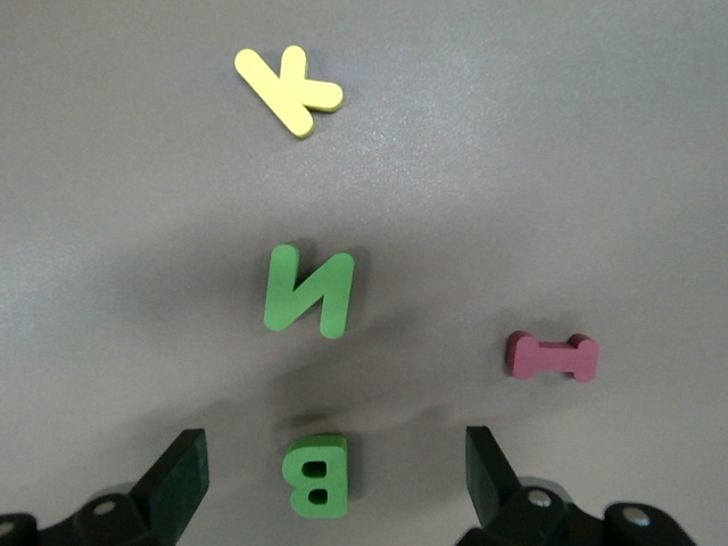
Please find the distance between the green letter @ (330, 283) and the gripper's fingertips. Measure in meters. 0.057 meters.
